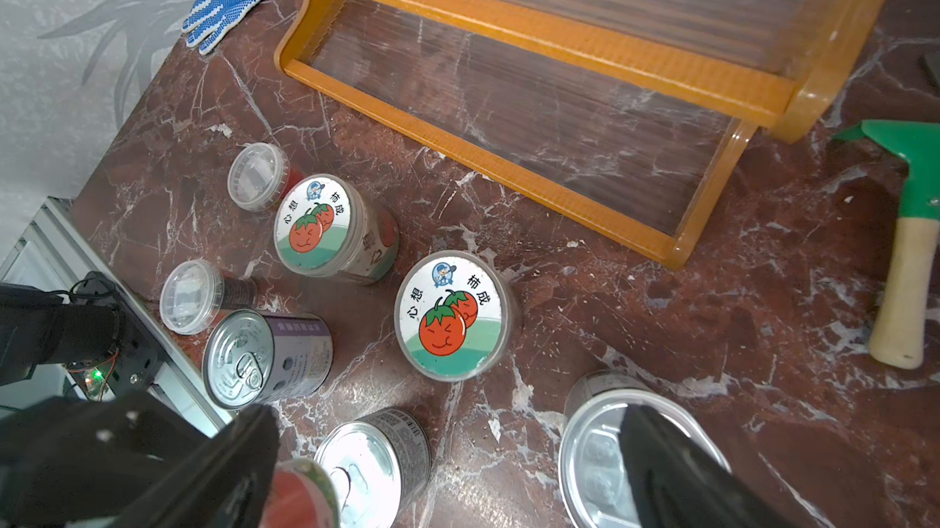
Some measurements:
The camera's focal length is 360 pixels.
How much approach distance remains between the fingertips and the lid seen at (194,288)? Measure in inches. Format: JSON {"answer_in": 9.3}
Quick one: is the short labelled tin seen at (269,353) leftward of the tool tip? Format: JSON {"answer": true}
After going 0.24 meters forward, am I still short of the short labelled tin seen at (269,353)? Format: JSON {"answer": false}
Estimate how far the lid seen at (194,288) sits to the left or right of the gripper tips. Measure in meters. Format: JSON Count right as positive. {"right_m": -0.261}
